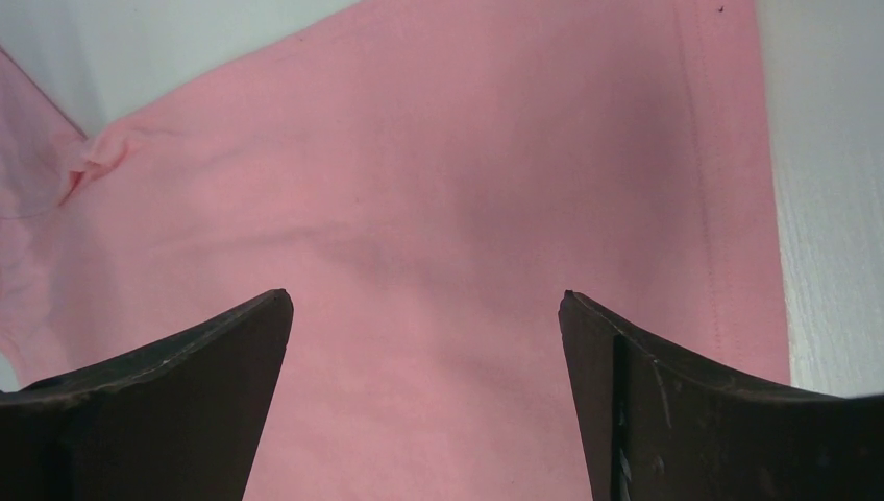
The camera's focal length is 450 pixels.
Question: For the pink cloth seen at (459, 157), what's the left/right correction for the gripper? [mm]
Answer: Right by 16 mm.

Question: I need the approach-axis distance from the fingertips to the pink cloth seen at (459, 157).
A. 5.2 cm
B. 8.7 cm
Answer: B.

